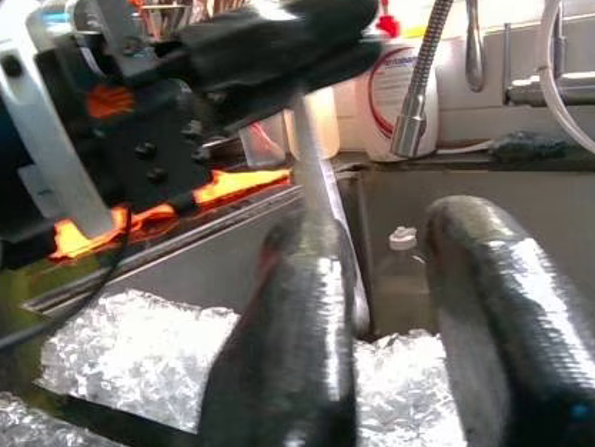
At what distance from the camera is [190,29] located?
174mm

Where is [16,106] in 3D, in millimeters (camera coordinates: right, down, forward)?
(-75, -31, 156)

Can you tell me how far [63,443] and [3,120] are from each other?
116 millimetres

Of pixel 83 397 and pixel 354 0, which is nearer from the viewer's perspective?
pixel 354 0

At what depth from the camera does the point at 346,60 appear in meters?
0.193

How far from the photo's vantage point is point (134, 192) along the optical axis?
6.90 inches

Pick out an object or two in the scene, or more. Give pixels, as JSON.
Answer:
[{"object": "handle", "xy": [321, 189]}]

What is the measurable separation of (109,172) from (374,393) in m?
0.107

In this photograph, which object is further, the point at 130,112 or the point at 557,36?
the point at 557,36

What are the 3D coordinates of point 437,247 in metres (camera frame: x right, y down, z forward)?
(0.023, 0.004, 0.092)

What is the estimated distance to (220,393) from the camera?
0.061 m

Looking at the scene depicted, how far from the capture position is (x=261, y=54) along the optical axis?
17.9cm

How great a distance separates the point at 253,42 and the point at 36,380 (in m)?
0.181

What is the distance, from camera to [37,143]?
0.160 meters

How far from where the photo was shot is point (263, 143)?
2.546 ft

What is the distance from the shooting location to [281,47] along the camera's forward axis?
180 mm

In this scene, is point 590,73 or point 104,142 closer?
point 104,142
